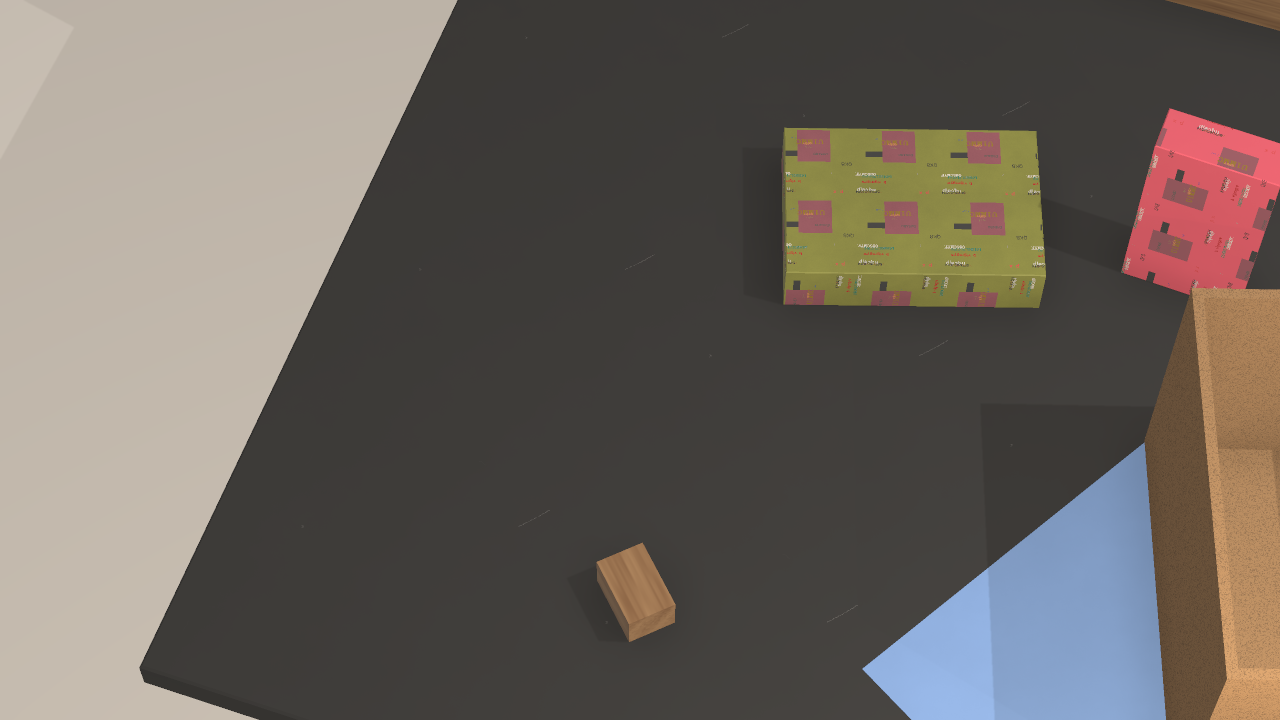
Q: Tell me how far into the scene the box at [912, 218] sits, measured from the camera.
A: 226 cm.
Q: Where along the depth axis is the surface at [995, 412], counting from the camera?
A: Approximately 222 cm.
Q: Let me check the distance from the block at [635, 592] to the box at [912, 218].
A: 39 cm
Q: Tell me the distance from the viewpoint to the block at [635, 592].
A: About 211 cm from the camera.
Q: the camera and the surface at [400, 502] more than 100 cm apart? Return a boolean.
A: true
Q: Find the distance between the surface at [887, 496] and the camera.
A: About 219 cm.
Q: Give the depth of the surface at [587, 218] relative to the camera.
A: About 231 cm from the camera.
